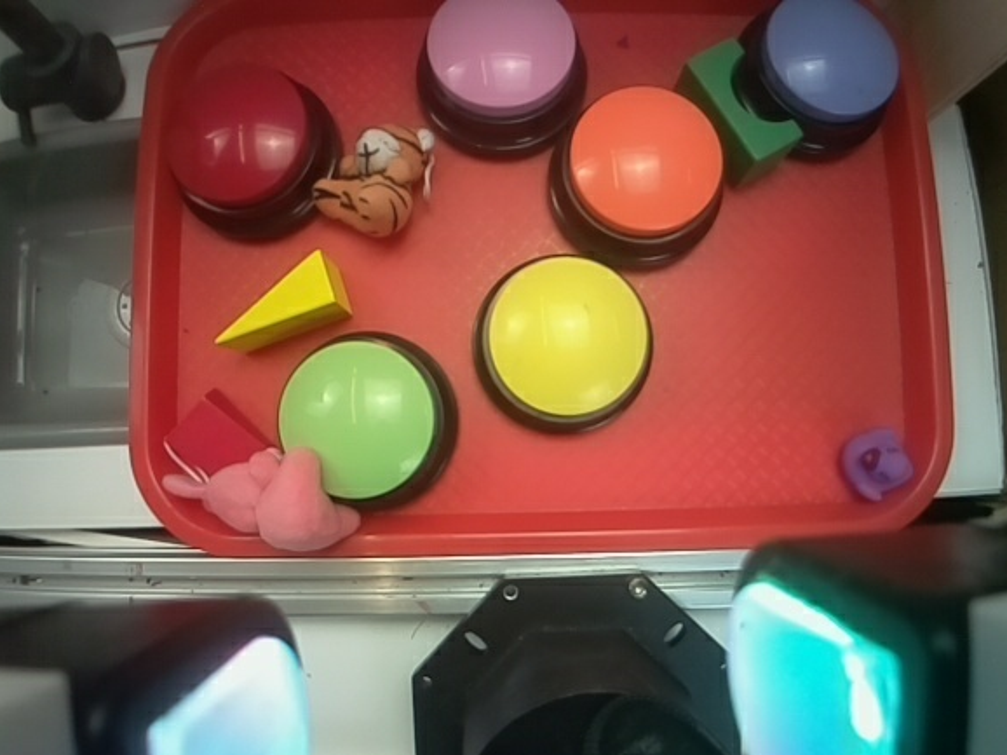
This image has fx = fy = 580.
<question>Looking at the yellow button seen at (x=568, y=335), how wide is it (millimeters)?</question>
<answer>Maybe 80 mm.</answer>
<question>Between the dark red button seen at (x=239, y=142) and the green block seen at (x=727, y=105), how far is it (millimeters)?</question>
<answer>Around 229 mm.</answer>
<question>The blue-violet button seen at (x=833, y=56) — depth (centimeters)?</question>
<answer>Roughly 25.8 cm from the viewpoint.</answer>
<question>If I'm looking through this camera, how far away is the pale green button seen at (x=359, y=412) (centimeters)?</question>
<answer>It's 25.0 cm away.</answer>
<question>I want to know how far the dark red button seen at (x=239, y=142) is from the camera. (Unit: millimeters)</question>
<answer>Its depth is about 256 mm.</answer>
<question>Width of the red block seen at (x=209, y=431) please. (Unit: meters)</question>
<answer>Close to 0.035 m.</answer>
